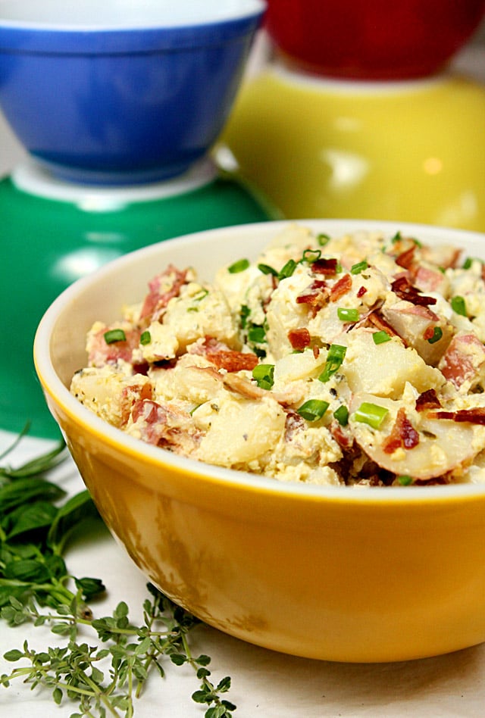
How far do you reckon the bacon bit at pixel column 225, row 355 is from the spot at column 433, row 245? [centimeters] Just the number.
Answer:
16.2
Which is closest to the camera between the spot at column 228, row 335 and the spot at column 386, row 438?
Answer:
spot at column 386, row 438
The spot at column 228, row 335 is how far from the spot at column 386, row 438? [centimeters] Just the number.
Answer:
11.2
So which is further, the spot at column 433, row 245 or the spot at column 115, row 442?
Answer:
spot at column 433, row 245
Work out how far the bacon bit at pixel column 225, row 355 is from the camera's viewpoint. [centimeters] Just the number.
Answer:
59.8
